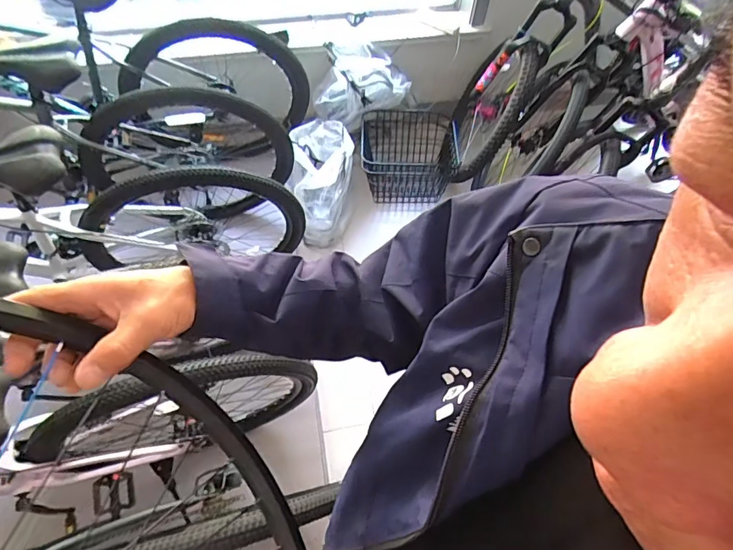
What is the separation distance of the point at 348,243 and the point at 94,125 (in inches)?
38.78

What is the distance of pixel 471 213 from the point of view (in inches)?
13.97

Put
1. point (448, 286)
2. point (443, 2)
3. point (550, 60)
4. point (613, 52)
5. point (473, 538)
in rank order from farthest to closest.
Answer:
1. point (443, 2)
2. point (550, 60)
3. point (613, 52)
4. point (448, 286)
5. point (473, 538)

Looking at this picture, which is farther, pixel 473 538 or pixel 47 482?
pixel 47 482

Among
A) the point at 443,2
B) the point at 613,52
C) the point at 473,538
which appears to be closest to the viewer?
the point at 473,538

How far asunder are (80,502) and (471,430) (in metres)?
1.345

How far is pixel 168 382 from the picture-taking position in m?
0.415

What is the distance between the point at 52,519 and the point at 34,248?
2.303 ft

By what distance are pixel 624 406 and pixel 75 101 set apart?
1.977m

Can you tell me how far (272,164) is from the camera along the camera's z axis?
166.1 centimetres

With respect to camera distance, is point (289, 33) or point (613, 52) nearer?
point (613, 52)

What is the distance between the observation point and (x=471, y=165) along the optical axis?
5.409 ft

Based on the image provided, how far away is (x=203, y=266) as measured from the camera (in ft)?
1.318

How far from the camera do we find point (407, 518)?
350 mm

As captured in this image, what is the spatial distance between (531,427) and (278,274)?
273 millimetres

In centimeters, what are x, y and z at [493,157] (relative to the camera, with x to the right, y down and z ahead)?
(46.0, -42.3, 165.1)

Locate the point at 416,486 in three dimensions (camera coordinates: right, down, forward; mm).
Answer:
(39, 168, 363)

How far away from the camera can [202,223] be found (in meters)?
1.380

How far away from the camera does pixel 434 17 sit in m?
1.687

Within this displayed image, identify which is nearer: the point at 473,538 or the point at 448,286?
the point at 473,538

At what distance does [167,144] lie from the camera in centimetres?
158.9

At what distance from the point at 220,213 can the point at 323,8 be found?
103.4 centimetres

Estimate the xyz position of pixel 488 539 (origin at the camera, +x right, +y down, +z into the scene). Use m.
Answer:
(0.074, 0.160, 0.276)
